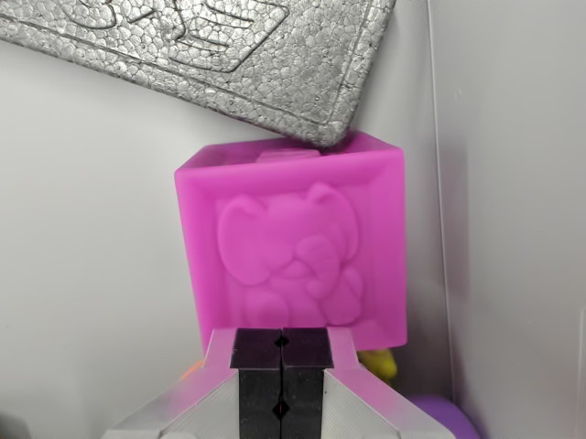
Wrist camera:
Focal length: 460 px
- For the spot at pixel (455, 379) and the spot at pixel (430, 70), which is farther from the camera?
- the spot at pixel (455, 379)
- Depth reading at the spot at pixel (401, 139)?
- 6.0 inches
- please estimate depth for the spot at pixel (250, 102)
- 5.0 inches
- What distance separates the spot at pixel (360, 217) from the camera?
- 4.5 inches
